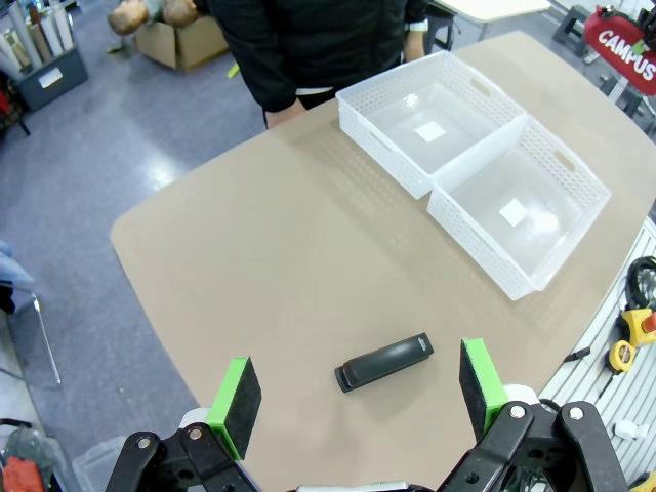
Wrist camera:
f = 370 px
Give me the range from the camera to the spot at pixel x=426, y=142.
approx. 62.5cm
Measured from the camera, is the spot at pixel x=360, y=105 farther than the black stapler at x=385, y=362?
yes
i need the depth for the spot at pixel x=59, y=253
approx. 149.2cm
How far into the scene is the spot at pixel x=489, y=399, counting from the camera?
approx. 9.9cm
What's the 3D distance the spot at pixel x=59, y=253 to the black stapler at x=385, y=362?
approx. 176.3cm
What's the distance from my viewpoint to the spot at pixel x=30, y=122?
approx. 191.1cm
